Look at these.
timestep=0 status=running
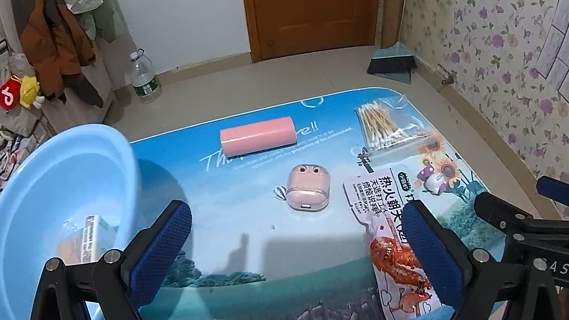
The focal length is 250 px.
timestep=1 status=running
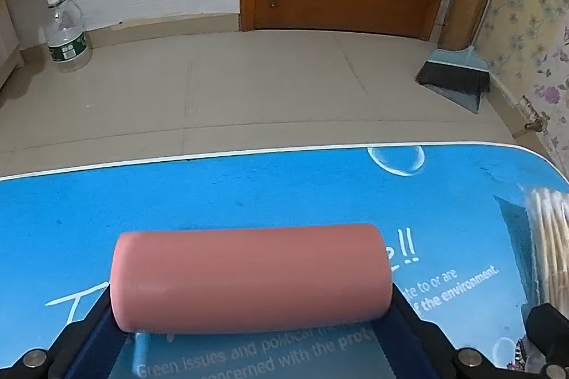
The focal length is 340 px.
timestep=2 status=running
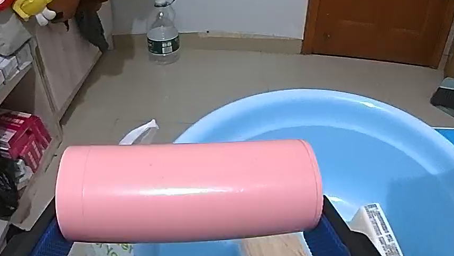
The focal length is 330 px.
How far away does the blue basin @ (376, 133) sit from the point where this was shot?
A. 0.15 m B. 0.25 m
B

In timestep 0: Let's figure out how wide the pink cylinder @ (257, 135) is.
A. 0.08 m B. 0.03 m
B

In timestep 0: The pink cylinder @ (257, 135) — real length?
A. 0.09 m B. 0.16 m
A

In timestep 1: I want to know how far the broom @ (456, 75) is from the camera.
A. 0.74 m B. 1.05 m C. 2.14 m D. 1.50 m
B

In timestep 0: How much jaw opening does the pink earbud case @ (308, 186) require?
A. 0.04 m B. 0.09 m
A

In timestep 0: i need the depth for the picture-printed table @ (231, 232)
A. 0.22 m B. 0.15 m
A

